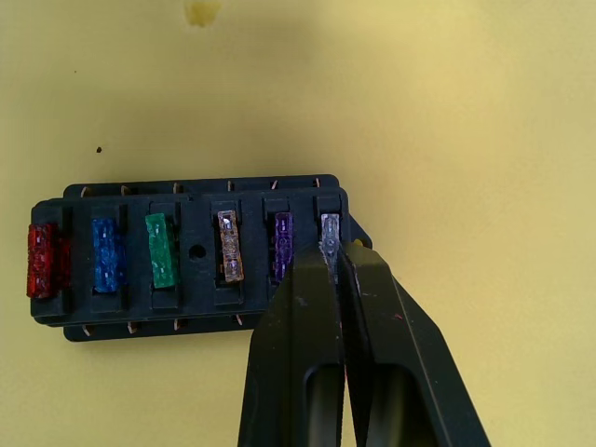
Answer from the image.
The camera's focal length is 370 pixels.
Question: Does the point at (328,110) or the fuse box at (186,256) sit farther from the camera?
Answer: That would be the point at (328,110).

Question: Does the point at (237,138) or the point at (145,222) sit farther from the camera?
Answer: That would be the point at (237,138).

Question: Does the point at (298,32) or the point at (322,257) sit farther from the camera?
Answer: That would be the point at (298,32).

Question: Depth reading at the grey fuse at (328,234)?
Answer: I'd say 108 mm.

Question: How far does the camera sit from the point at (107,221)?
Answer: 99 mm from the camera.

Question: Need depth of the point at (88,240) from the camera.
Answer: It's 102 mm away.

